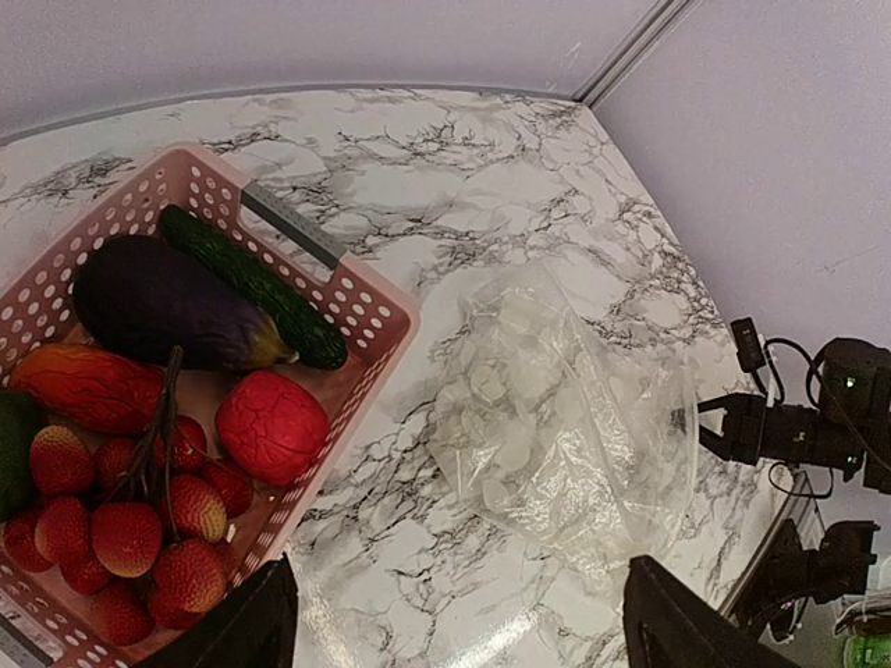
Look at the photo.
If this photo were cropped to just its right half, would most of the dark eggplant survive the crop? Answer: no
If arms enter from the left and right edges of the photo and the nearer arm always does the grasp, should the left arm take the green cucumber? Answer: yes
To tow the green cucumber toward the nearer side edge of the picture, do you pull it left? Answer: yes
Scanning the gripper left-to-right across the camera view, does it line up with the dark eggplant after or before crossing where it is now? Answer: before
